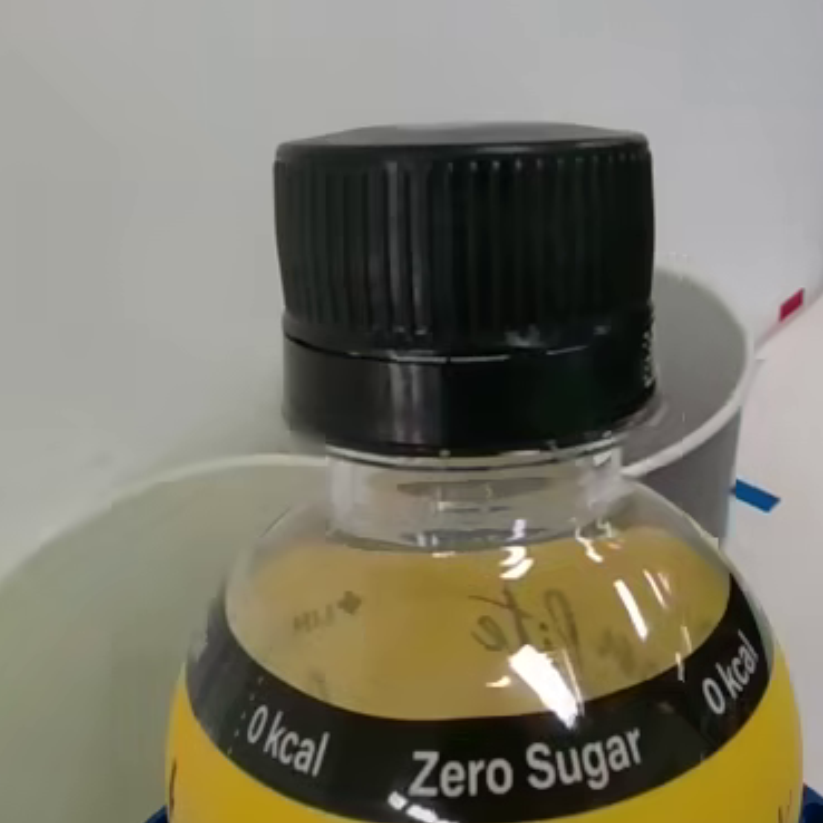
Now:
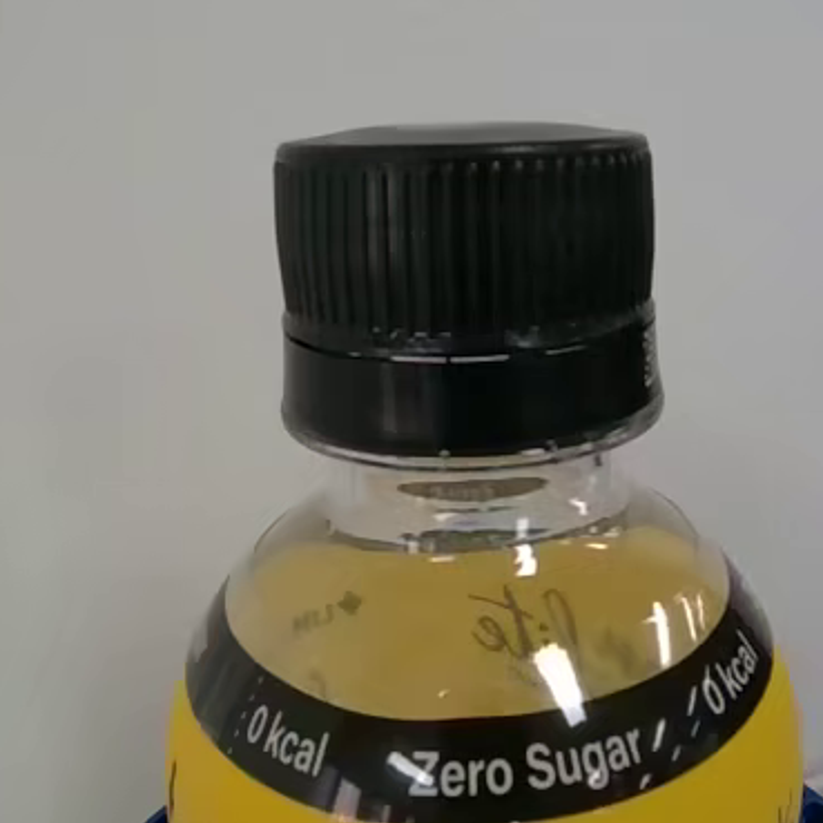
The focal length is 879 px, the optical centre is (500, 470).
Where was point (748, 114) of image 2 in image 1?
out of view
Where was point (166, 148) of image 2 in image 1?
out of view
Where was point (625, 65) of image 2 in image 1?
out of view
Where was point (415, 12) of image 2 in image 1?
out of view
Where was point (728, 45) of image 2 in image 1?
out of view
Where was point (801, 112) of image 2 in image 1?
out of view
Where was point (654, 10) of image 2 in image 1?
out of view
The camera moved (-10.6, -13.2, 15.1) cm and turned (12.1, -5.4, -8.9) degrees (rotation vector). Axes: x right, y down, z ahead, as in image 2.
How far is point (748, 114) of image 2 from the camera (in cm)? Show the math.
Match in image 1: out of view, so can't triangulate
Depth ≈ 26.5 cm
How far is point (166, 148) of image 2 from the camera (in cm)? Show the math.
Match in image 1: out of view, so can't triangulate
Depth ≈ 22.9 cm
